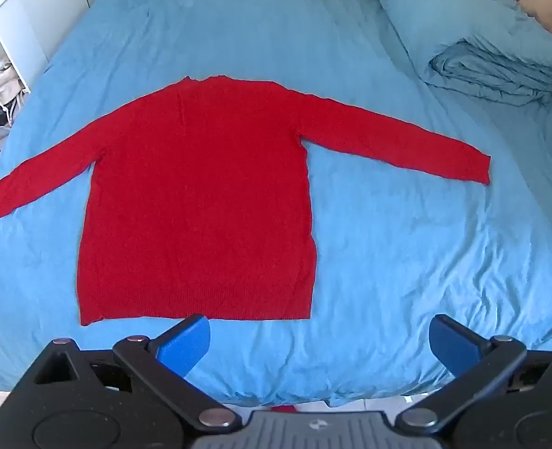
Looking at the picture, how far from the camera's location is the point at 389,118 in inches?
28.94

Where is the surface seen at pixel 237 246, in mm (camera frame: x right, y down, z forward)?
(-65, 36, 586)

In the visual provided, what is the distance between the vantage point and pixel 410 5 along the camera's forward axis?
2.660ft

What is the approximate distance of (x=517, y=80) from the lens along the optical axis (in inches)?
27.80

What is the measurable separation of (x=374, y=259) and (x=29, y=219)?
0.740m

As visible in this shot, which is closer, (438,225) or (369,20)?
(438,225)

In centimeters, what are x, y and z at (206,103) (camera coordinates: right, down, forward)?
(-17.0, -29.0, 78.5)

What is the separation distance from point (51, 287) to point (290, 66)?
2.539 feet

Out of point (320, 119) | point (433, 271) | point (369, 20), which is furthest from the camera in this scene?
point (369, 20)

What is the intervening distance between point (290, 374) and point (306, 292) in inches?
5.27

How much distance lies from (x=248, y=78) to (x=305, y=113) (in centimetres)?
20.7

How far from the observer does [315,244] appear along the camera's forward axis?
1.937ft

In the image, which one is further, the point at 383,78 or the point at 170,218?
the point at 383,78

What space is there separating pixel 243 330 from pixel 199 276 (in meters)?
0.118

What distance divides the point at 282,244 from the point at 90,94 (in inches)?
29.14

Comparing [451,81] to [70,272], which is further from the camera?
[451,81]

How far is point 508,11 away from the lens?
29.56 inches

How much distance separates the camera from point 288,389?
482 mm

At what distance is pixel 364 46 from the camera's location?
2.986 ft

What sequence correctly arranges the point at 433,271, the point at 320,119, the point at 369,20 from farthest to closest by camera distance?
the point at 369,20
the point at 320,119
the point at 433,271

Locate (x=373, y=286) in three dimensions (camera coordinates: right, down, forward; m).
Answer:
(0.160, 0.102, 0.546)

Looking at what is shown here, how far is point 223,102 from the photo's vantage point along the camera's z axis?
78.1 cm

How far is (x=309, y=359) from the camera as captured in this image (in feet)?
1.619
